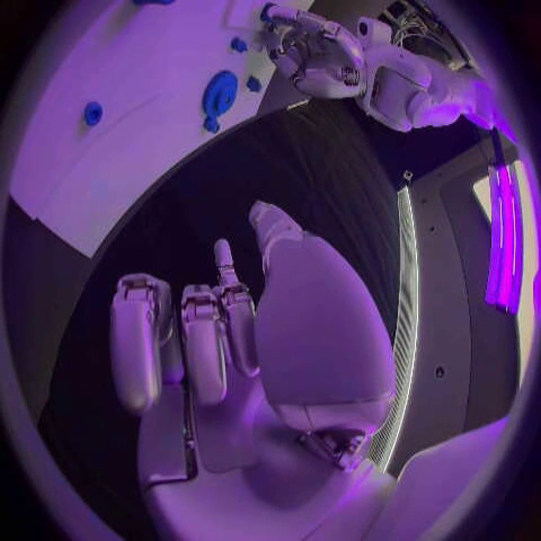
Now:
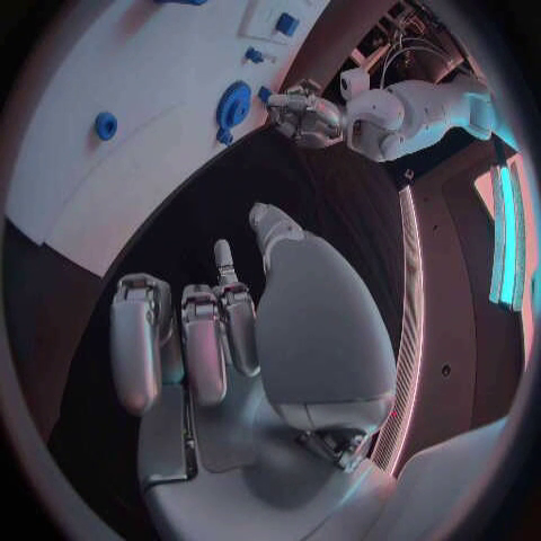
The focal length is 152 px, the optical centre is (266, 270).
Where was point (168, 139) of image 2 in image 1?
[153, 125]
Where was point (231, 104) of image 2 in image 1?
[217, 92]
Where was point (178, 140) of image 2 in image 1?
[164, 126]
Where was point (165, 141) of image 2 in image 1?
[150, 127]
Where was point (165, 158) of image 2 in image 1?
[151, 143]
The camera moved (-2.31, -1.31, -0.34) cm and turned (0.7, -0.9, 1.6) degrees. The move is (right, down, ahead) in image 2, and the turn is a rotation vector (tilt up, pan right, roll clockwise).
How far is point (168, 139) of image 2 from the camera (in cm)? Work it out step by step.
Same point in image 1: (153, 125)
Lens distortion: too large to triangulate
Depth: about 11.7 cm
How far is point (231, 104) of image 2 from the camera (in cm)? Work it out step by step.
Same point in image 1: (217, 92)
Lens distortion: too large to triangulate
Depth: about 14.7 cm
